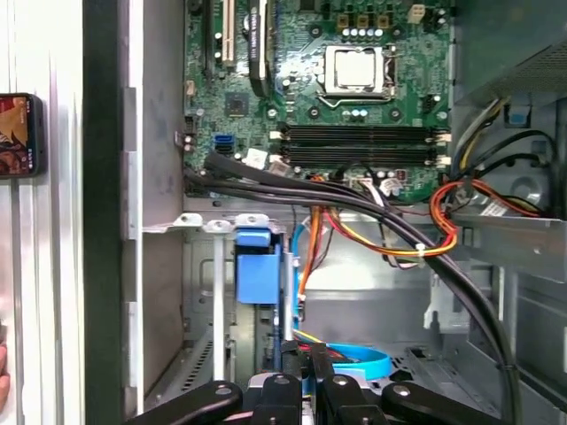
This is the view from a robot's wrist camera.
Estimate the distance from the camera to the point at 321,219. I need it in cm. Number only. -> 27.0
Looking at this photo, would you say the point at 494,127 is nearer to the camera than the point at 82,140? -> no
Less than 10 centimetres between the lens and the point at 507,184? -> no
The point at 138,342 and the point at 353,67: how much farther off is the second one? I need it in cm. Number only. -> 13.9
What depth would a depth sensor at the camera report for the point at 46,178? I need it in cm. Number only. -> 34.2
